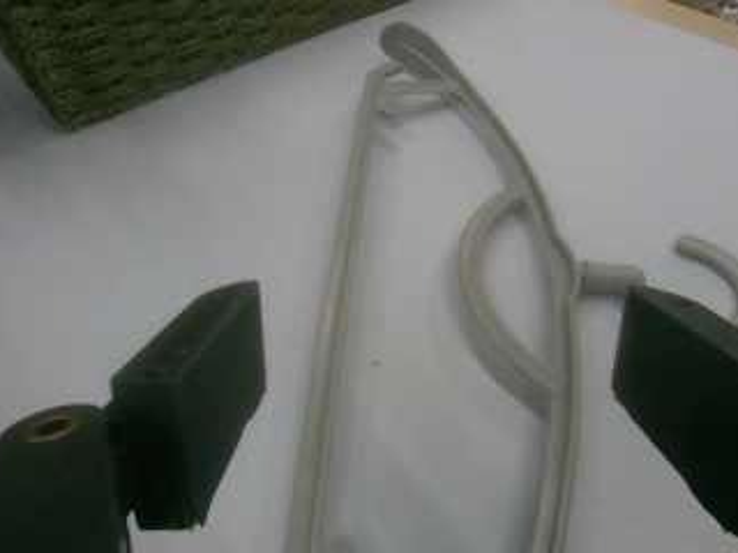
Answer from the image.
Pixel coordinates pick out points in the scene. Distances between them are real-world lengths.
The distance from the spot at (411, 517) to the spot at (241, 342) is 11.0cm.
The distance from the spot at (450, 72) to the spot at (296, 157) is 11.3cm.
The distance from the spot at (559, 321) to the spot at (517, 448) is 5.7cm.
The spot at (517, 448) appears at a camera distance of 17.8cm.
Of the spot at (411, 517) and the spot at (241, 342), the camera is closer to the spot at (241, 342).
